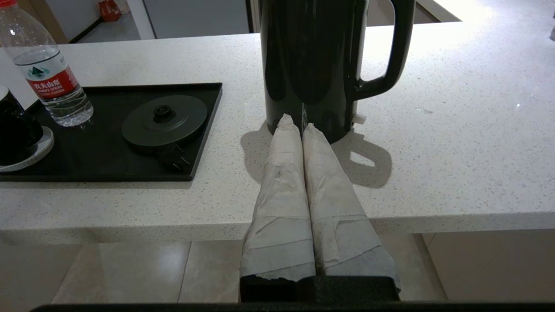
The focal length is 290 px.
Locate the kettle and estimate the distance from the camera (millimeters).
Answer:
[310,61], 336 millimeters

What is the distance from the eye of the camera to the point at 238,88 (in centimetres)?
56.2

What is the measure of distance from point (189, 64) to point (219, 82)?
14.6 cm

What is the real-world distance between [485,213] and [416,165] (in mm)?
95

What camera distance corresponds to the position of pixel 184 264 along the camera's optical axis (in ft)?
3.905

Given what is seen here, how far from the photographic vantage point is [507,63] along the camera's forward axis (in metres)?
0.571

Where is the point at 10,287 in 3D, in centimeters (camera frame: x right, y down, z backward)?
(-90.6, 44.6, -96.6)

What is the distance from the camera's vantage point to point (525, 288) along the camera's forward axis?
2.046ft

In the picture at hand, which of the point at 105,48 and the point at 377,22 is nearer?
the point at 105,48

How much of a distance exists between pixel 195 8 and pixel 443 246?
1.761m

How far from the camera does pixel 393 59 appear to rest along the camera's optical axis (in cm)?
33.5

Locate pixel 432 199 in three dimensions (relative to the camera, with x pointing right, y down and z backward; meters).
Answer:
(0.189, 0.053, -0.350)

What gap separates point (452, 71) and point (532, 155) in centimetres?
23.2

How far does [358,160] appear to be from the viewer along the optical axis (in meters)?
0.399

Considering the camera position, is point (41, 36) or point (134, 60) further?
point (134, 60)

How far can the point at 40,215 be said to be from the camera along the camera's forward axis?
363mm

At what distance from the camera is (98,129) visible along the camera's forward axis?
0.487 meters
